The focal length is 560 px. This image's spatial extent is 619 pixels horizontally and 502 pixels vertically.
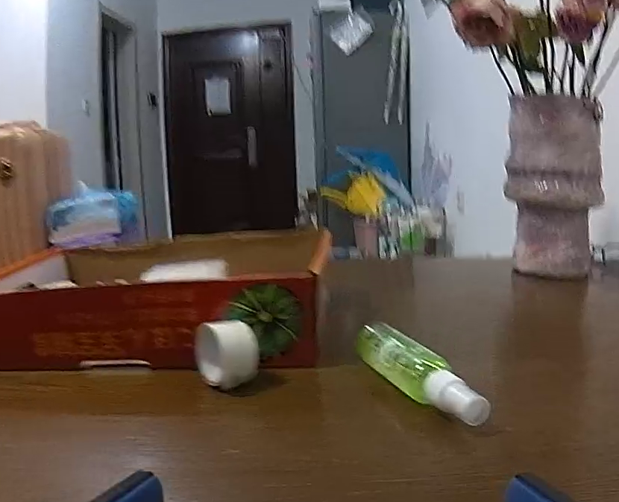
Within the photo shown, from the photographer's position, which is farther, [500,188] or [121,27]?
[121,27]

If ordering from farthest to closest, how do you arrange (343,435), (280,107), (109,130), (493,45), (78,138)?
(280,107) → (109,130) → (78,138) → (493,45) → (343,435)

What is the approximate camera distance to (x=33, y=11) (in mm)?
2646

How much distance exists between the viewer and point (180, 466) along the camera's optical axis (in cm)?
27.6

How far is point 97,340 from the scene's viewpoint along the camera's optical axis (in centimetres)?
41.0

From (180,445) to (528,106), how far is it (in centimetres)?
58.0

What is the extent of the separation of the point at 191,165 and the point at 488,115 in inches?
148.06

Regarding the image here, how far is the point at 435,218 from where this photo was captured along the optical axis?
2222mm

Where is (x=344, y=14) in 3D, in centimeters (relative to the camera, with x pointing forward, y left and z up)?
(310.7, -18.8, 142.8)

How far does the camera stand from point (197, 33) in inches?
189.58

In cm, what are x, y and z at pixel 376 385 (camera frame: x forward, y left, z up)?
(37.0, -4.6, -9.2)

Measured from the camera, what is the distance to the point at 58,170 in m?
0.76

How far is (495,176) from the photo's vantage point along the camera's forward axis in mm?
1617

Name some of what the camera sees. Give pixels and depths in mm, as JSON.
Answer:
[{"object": "flowers", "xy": [484, 18], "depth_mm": 520}]

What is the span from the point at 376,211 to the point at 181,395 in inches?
94.76

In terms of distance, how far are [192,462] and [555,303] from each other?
1.400 ft

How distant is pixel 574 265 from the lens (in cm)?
66.7

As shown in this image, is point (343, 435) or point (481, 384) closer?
point (343, 435)
